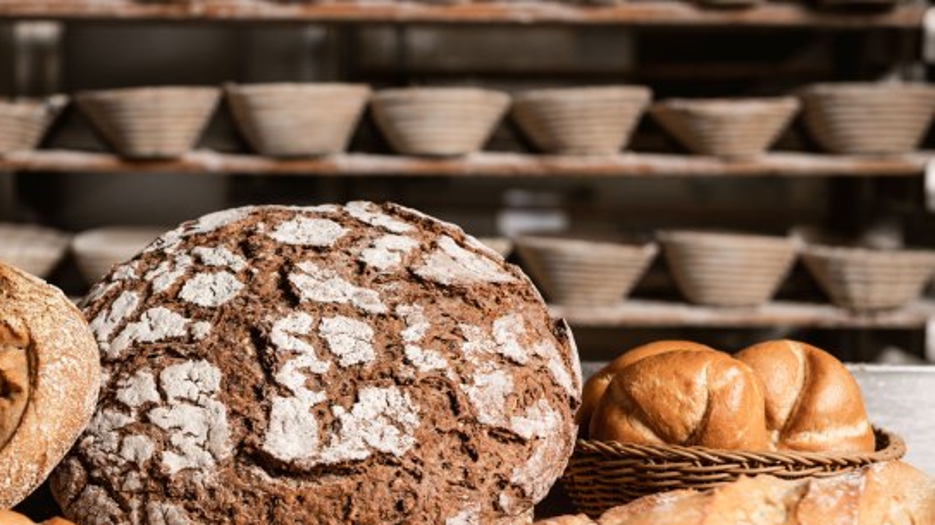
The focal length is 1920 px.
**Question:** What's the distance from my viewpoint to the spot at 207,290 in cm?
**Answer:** ~108.6 centimetres

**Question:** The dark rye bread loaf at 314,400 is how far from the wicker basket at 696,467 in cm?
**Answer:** ~22.0 centimetres

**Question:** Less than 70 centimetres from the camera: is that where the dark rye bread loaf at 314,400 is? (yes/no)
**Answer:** no

